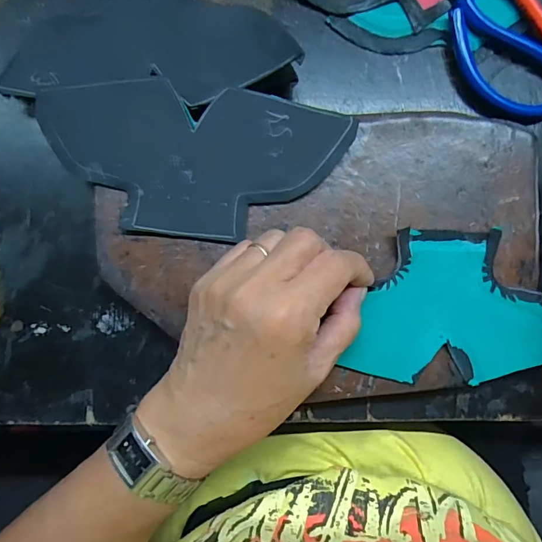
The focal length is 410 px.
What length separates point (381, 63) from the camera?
275 millimetres

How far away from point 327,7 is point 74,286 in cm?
24.4

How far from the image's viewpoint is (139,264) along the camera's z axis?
0.245m

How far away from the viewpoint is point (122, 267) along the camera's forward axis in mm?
244

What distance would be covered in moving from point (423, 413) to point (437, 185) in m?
0.151

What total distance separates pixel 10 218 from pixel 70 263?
4.7 cm

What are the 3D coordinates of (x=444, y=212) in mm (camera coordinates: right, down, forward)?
(109, -37, 257)

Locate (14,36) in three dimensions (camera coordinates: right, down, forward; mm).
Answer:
(-159, -145, 257)

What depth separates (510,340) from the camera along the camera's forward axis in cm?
25.5

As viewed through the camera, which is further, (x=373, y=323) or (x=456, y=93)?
(x=456, y=93)

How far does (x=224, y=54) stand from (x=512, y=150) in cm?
19.0

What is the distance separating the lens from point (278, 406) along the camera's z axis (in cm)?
20.0

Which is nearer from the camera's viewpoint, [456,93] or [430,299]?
[430,299]

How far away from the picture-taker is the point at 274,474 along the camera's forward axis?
286 millimetres

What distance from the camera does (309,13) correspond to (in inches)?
10.71

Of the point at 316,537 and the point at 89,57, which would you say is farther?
the point at 89,57

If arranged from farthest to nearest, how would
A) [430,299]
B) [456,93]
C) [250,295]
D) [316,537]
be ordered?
[456,93], [430,299], [316,537], [250,295]

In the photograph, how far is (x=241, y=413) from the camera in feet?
0.639

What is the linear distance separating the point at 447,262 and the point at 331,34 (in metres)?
0.168

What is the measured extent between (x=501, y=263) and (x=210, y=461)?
20.8 centimetres

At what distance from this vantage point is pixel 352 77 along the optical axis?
275 millimetres

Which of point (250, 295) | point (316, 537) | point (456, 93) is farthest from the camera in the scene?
point (456, 93)

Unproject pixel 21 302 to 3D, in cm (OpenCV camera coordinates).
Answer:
(-15.8, 2.0, 26.2)
